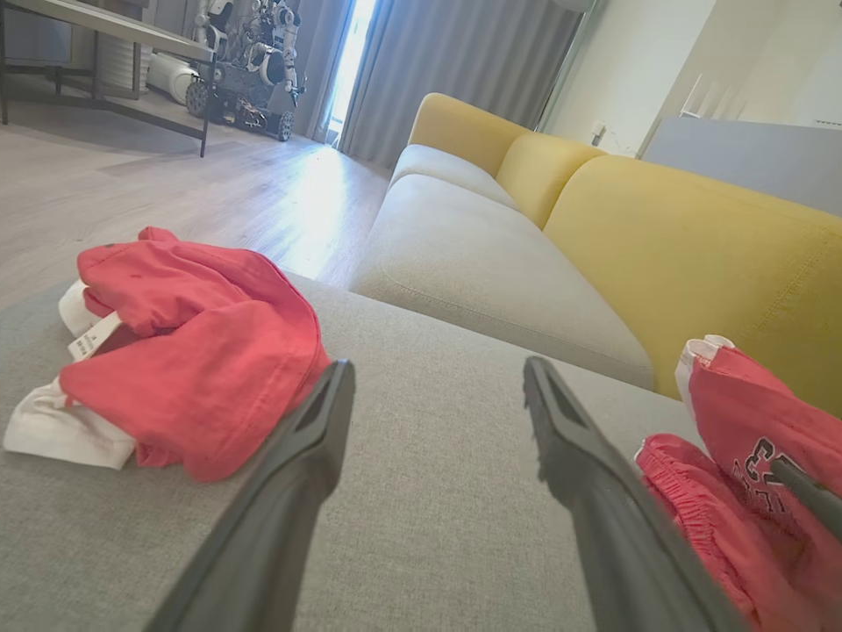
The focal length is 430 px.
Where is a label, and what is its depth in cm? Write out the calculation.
Location: (82, 348)
Endpoints: (73, 355), (120, 318)
Size in the image = √((120 − 73)² + (355 − 318)²) = 60 px
Physical size ≈ 3.1 cm
Distance = focal length × physical size ÷ size in the image = 430 × 3.1 ÷ 60 = 22.2 cm
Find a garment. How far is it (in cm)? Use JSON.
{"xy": [196, 389], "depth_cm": 21.3}
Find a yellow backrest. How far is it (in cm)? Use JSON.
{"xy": [710, 257], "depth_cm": 79.1}
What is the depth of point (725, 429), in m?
0.285
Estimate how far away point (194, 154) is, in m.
2.008
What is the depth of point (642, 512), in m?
0.064
